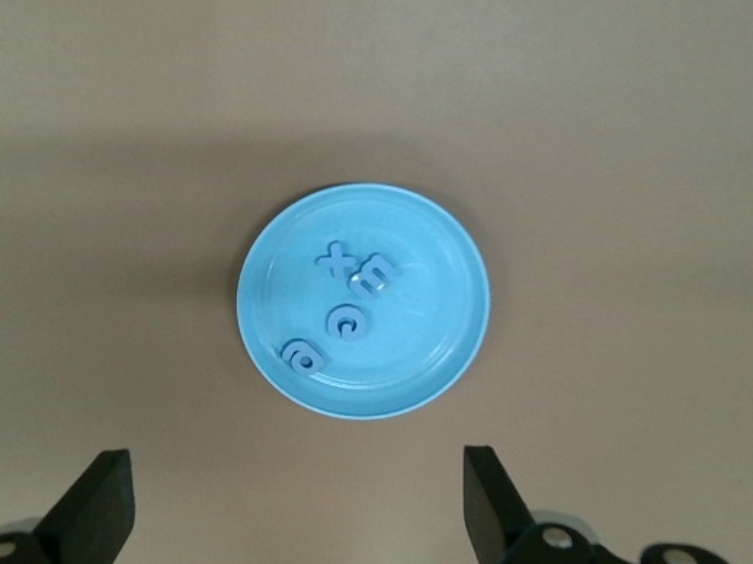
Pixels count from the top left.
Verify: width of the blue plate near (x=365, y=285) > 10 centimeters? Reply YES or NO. YES
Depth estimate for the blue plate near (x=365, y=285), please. ~457 millimeters
